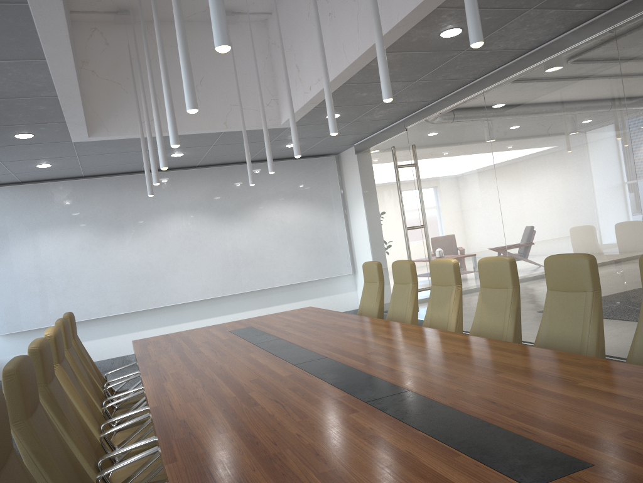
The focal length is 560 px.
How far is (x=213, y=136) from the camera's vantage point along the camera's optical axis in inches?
323

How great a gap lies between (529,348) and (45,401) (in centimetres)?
293

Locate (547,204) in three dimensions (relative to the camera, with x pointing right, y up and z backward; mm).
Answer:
(2588, 428, -6384)

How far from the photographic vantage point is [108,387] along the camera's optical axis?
527 centimetres

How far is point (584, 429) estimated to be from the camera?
6.96 feet

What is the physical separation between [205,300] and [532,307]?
619cm

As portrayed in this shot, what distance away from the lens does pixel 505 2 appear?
15.4ft

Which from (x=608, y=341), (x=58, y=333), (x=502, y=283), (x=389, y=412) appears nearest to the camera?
(x=389, y=412)

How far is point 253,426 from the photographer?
275 cm

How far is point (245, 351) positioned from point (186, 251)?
5935mm

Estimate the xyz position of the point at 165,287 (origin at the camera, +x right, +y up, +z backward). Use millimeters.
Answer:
(-2879, -851, -10273)

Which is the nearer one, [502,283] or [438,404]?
[438,404]

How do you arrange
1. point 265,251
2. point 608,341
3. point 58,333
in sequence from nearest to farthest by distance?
point 58,333 < point 608,341 < point 265,251

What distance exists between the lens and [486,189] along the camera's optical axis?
7.35m

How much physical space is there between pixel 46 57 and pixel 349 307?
8.37 metres

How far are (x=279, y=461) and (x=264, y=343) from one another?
290 cm

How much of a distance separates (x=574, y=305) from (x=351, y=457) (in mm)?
2355

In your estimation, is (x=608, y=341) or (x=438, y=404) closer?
(x=438, y=404)

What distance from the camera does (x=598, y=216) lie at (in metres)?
5.74

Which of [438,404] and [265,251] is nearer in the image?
[438,404]

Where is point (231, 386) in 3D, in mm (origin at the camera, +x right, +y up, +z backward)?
(-589, -947, -3642)

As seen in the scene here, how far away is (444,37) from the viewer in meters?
5.29

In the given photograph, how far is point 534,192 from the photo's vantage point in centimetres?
654
